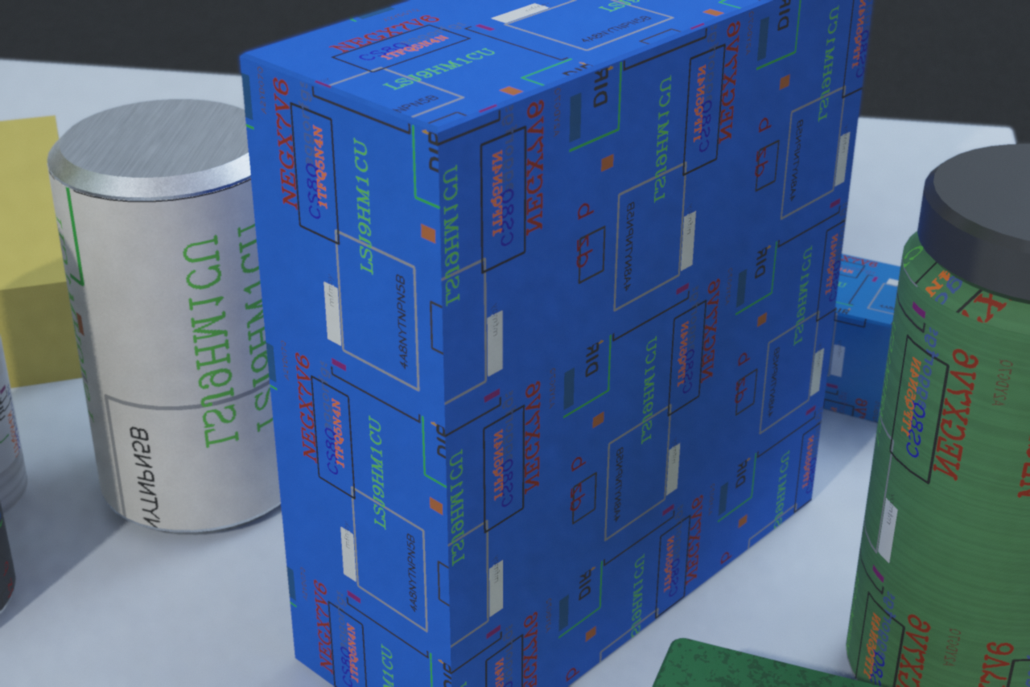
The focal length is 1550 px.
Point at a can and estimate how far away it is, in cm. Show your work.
Location: (169, 312)
Edges: (142, 102), (182, 534)
Size in the image = sqrt((182 - 142)^2 + (534 - 102)^2) = 434 px
True size: about 13.3 cm
Distance from the camera = focal length * true size / size in the image = 1550 * 13.3 / 434 = 47.5 cm
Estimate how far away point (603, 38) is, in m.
0.355
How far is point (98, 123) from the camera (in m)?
0.457
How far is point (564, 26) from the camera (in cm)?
36.1
